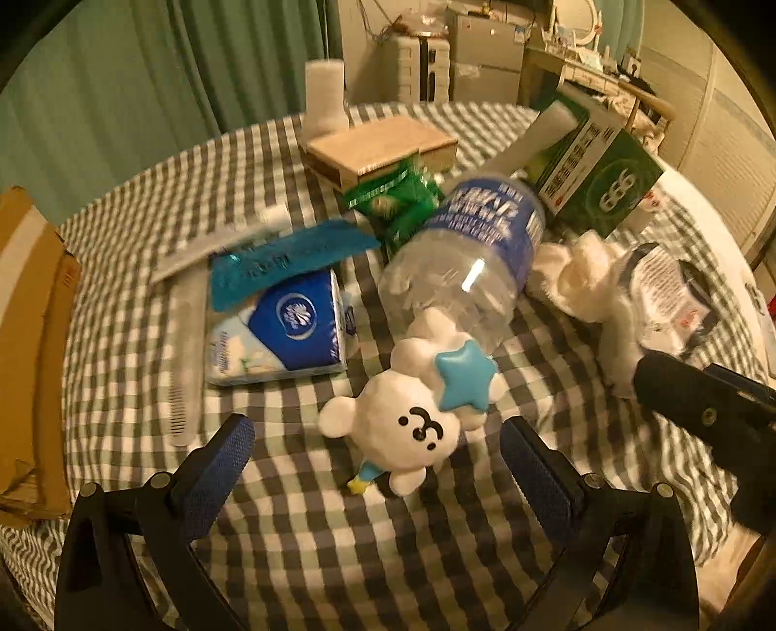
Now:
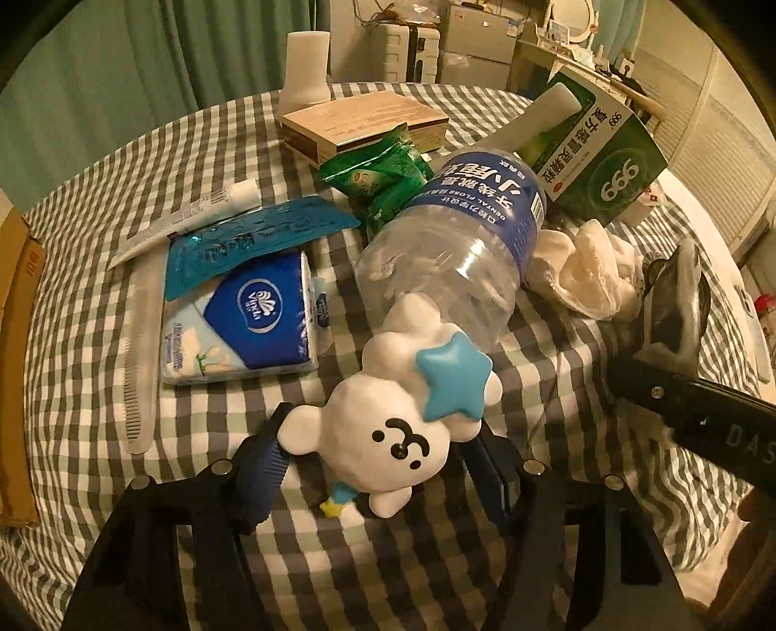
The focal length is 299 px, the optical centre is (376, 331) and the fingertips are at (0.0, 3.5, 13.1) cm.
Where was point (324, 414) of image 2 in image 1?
[358, 402]
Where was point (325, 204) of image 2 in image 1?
[349, 226]
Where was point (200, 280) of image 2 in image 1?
[243, 295]
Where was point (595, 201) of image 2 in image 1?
[595, 211]
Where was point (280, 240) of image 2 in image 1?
[312, 261]
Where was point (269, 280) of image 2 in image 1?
[304, 295]
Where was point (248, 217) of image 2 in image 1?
[281, 239]
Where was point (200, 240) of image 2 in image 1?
[239, 259]
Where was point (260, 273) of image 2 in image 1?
[296, 288]
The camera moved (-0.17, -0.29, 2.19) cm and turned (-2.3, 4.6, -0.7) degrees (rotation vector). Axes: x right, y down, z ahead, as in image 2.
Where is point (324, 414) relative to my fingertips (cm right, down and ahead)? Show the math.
In image 1: (358, 402)
Lens distortion: small
With the camera's turn undone = (358, 402) rotated by (2.3, -4.6, 0.7) degrees = (333, 390)
Shift in y = 390 - 414 = -24 px
Pixels from centre = 390 - 331 = 59 px
Depth = (focal length * move down - pixels from centre * move ahead) / shift = (299 * (-0.29) - 59 * 2.19) / (-24) = (-86.71 - 129.21) / (-24) = -215.92 / (-24) = 9.0 cm
Right of the camera = (x - centre x) * depth / focal length = (324 - 376) * 9.0 / 299 = -1.6 cm
Down from the camera = (y - centre y) * depth / focal length = (414 - 331) * 9.0 / 299 = 2.5 cm
From the fingertips = (right, down, depth) - fingertips = (-1.6, 2.5, 9.0) - (0.0, 3.5, 13.1) = (-1.6, -1.0, -4.1) cm
Between the fingers? no
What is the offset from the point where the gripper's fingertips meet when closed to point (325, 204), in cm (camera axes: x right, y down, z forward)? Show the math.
In image 1: (349, 226)
Lens distortion: small
With the camera's turn undone = (349, 226) rotated by (2.3, -4.6, 0.7) degrees = (325, 211)
Shift in y = 211 - 204 = 7 px, too small to triangulate
Depth by eye ~ 15.6 cm
Right of the camera ~ -2.8 cm
Down from the camera ~ -7.2 cm
From the fingertips = (right, down, depth) - fingertips = (-2.8, -7.2, 15.6) - (0.0, 3.5, 13.1) = (-2.8, -10.7, 2.5) cm
Between the fingers? no
